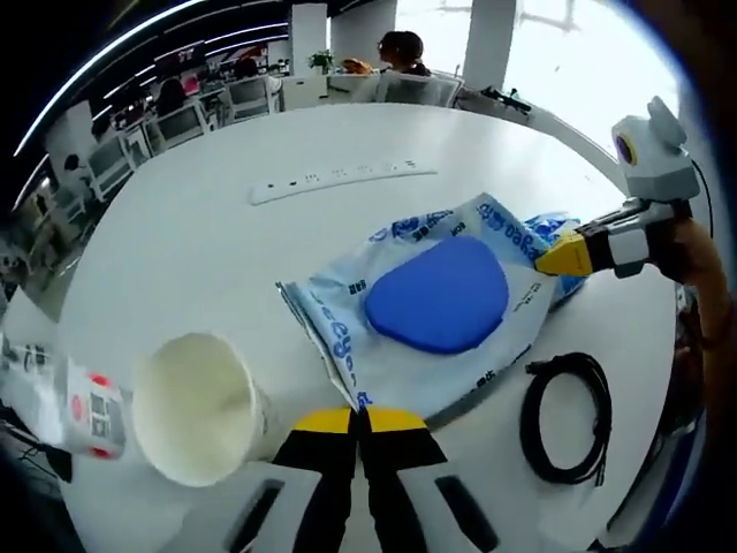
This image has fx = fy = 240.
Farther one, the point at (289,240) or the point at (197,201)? the point at (197,201)
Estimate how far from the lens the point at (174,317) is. 14.4 cm
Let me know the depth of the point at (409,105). 59.7 cm
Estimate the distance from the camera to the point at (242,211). 21.6 cm
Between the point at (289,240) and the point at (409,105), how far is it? 71.3 cm
